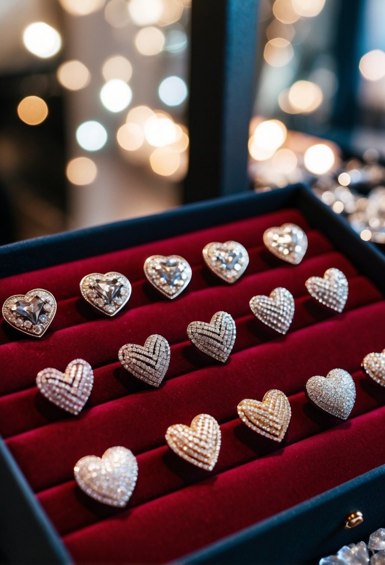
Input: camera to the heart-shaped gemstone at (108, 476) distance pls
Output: 7.5 inches
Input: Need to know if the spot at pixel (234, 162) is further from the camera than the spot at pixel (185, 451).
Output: yep
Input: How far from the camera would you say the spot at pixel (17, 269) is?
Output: 8.7 inches
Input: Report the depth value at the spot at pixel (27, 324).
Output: 8.3 inches
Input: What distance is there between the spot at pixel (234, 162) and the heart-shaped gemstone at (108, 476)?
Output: 4.5 inches
